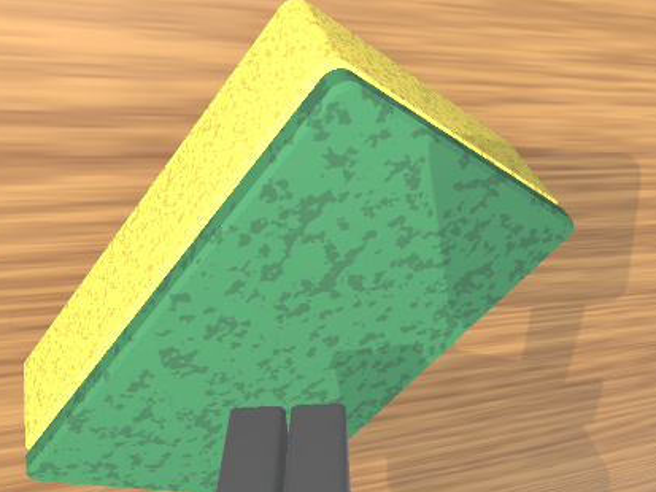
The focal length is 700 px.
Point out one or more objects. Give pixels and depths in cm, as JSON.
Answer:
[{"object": "sponge", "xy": [283, 264], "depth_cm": 13.2}]

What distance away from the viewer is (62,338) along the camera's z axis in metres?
0.159

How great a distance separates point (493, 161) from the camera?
0.464 feet

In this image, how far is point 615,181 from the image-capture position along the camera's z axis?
0.649ft

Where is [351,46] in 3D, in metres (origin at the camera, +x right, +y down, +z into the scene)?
(0.004, -0.036, 0.128)

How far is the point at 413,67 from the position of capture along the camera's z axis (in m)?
0.151

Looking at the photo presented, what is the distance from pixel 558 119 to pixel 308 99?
0.282ft

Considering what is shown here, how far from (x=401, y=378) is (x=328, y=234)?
0.057 m

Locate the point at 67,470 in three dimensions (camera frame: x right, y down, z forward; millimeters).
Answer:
(-57, 49, 155)

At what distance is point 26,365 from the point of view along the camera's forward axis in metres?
0.171

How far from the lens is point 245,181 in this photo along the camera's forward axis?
12.1 centimetres

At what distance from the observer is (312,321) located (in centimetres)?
14.6

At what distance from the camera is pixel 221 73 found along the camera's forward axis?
0.454 ft

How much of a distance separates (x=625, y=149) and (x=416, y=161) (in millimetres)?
93
